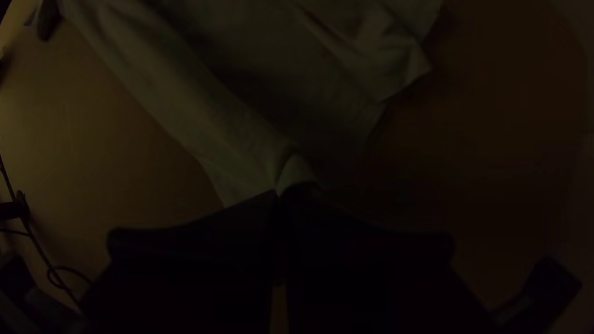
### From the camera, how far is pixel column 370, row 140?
About 17 centimeters from the camera.

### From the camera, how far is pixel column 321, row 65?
About 16 centimeters from the camera.

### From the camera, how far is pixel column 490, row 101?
About 16 centimeters from the camera.

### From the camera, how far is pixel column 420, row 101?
About 17 centimeters from the camera.

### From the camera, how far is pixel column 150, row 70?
About 16 centimeters from the camera.

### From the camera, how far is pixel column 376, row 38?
About 14 centimeters from the camera.

